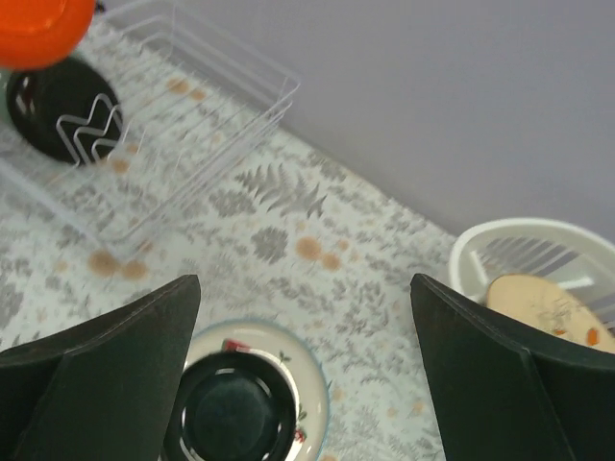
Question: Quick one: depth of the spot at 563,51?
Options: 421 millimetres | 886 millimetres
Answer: 421 millimetres

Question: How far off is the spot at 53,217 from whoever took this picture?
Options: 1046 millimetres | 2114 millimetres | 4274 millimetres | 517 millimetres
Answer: 517 millimetres

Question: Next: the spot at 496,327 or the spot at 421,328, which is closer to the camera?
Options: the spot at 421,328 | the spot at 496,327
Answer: the spot at 496,327

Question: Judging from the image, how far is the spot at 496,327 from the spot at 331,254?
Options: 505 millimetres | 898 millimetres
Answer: 505 millimetres

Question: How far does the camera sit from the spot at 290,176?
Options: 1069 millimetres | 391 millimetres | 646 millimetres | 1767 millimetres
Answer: 646 millimetres

